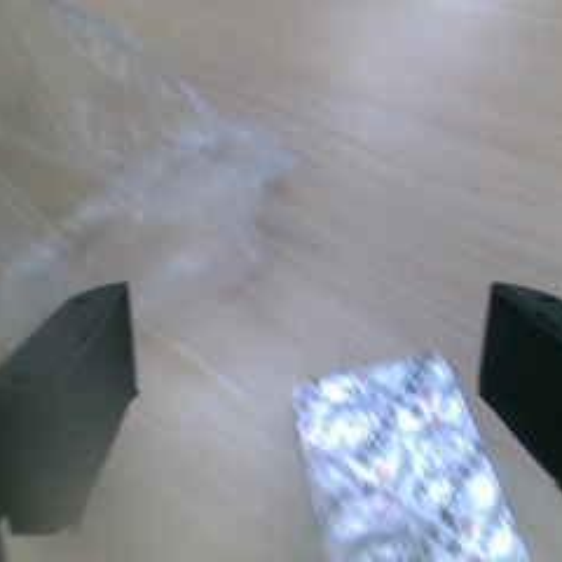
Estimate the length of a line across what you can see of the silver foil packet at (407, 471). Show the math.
True span ≈ 5.8 cm
Opposite edges: (309, 492), (486, 455)
Apparent span = √((486 - 309)² + (492 - 455)²) = 181 px
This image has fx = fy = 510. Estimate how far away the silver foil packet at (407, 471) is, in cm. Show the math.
Depth = focal length · true span / apparent span = 510 · 5.8 / 181 = 16.3 cm
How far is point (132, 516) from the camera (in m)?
0.18
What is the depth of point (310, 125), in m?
0.29
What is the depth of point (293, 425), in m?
0.19
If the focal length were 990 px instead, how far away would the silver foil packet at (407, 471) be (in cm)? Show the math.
Depth = focal length · true span / apparent span = 990 · 5.8 / 181 = 31.7 cm
